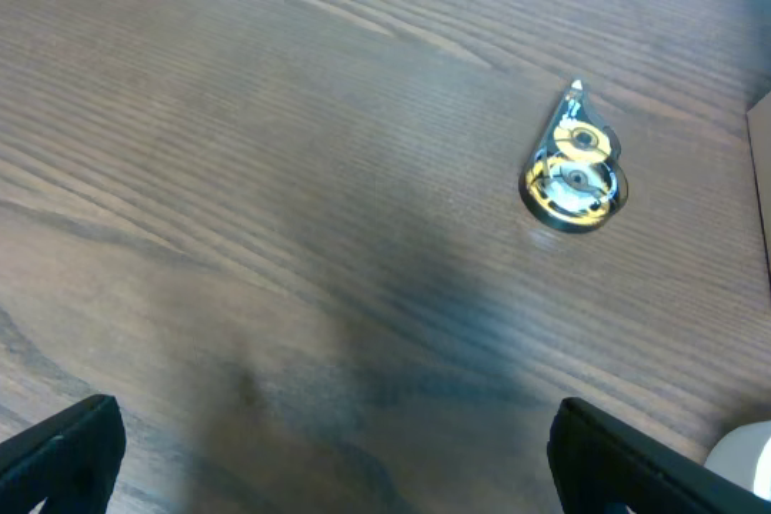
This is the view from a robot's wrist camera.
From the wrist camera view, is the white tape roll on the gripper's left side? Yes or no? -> No.
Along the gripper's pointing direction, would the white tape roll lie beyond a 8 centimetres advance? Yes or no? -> No.
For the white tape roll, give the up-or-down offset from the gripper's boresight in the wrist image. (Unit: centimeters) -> Down: 5.7 centimetres.
